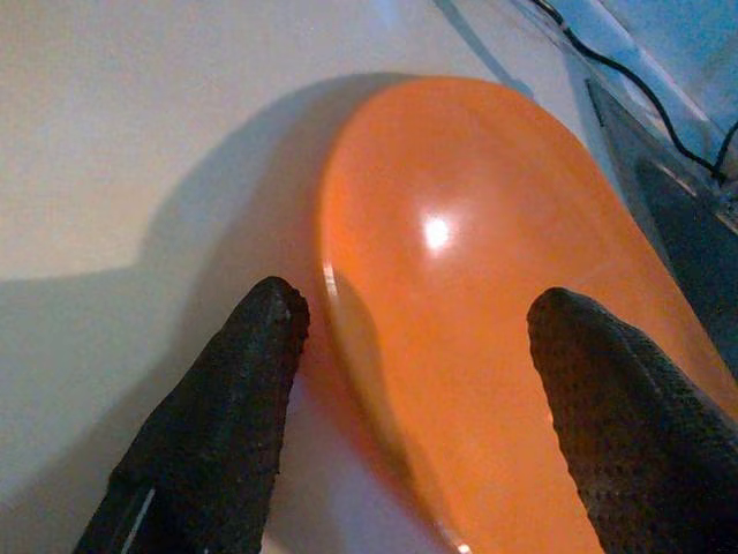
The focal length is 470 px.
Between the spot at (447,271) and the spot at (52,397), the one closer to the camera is the spot at (52,397).
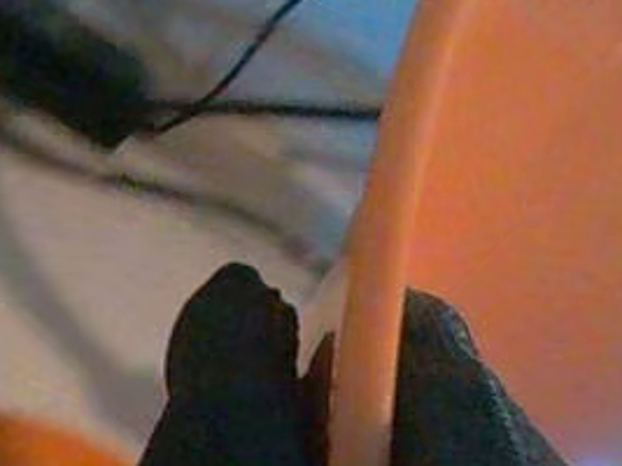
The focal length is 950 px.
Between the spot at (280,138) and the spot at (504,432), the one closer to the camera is the spot at (504,432).
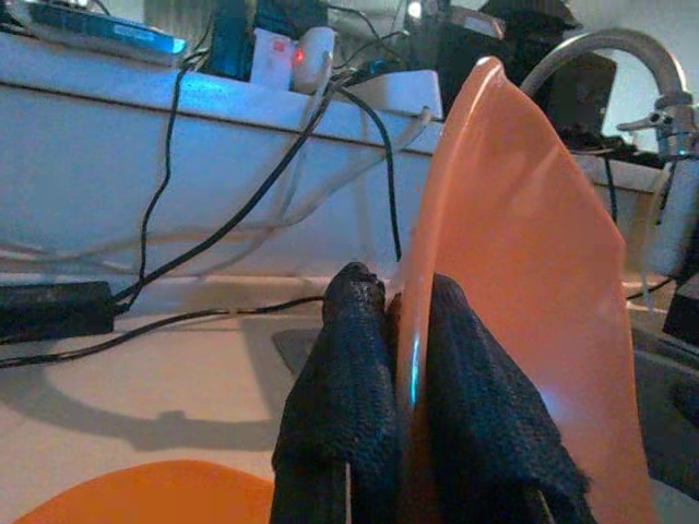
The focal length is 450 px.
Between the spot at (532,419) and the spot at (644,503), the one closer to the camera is the spot at (532,419).
